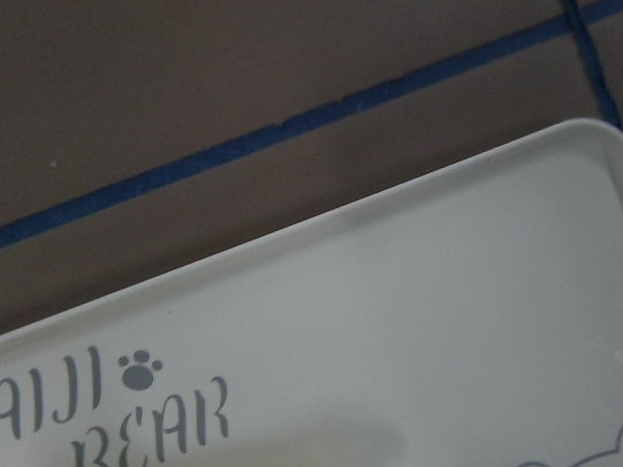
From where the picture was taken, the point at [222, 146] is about 27 cm away.
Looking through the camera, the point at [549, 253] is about 27 cm away.
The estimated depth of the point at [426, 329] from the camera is 27 cm.
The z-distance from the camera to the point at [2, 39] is 26 cm.
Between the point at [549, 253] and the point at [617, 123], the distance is 8 cm.
